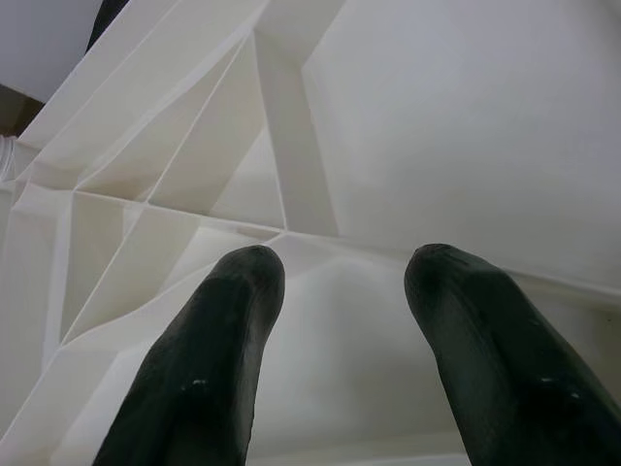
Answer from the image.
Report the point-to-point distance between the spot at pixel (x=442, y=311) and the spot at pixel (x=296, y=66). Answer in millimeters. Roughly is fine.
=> 153
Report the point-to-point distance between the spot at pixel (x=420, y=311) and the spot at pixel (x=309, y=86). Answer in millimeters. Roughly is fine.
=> 131
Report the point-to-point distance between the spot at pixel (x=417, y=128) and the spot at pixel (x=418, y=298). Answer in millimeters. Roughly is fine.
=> 72
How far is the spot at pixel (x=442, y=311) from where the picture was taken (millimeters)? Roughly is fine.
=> 81
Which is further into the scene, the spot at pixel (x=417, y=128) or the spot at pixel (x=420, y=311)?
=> spot at pixel (x=417, y=128)
